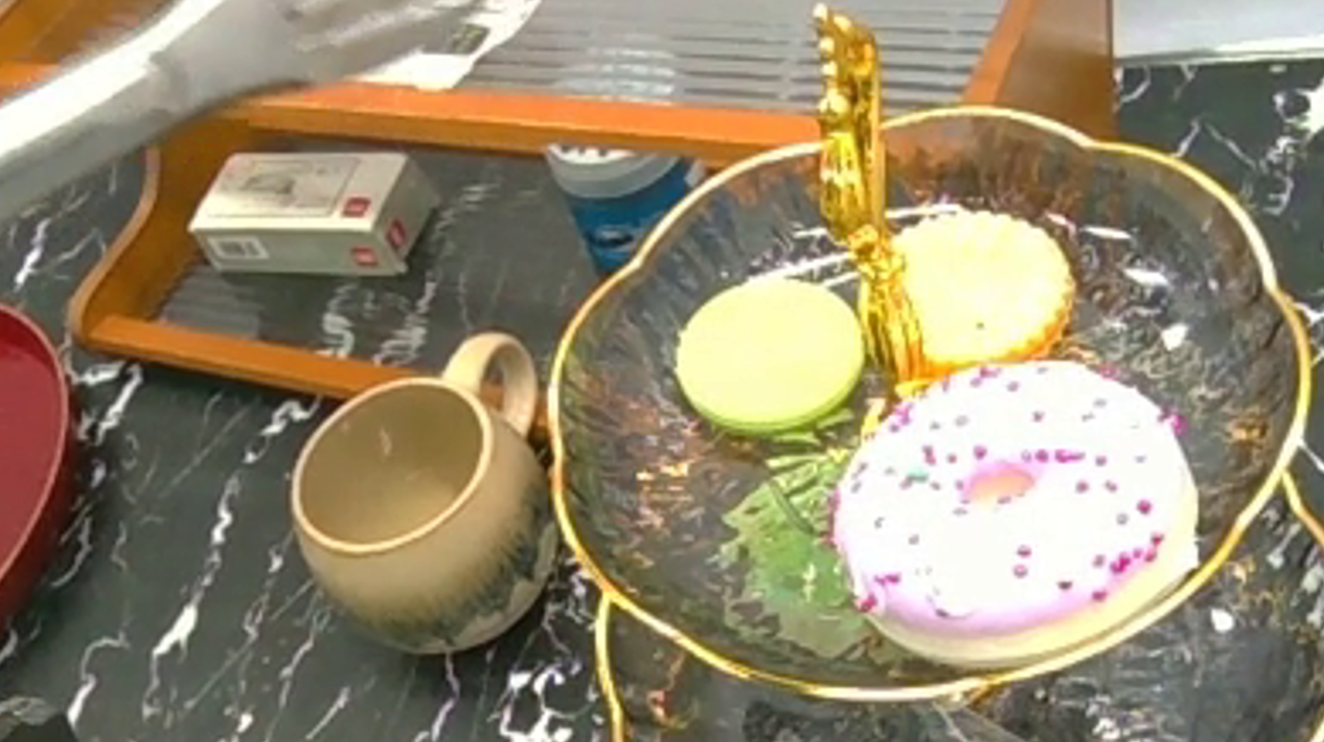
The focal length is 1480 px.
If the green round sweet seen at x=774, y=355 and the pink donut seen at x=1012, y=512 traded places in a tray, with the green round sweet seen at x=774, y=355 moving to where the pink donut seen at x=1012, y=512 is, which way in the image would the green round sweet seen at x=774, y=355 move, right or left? Right
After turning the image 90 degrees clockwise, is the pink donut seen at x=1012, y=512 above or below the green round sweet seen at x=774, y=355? Below
